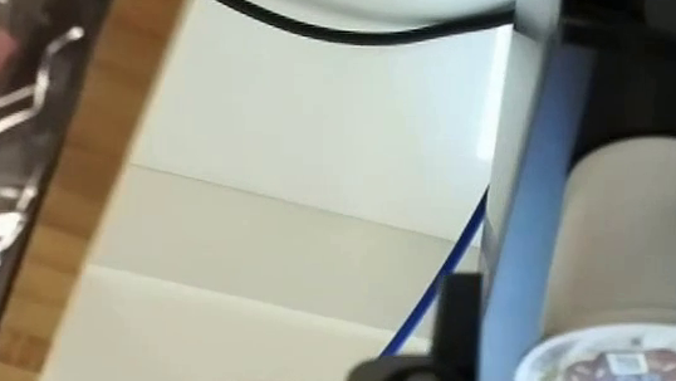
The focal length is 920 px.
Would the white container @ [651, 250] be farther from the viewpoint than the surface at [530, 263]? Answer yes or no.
No
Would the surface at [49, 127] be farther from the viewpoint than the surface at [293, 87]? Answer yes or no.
No
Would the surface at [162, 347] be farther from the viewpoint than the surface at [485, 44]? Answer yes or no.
Yes
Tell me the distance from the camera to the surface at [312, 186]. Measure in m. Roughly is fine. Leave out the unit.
0.79
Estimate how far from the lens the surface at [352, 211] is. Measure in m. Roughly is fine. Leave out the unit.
0.81
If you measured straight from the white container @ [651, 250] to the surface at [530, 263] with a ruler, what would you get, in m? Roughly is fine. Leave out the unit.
0.05
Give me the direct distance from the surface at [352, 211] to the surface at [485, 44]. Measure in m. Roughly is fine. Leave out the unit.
0.25
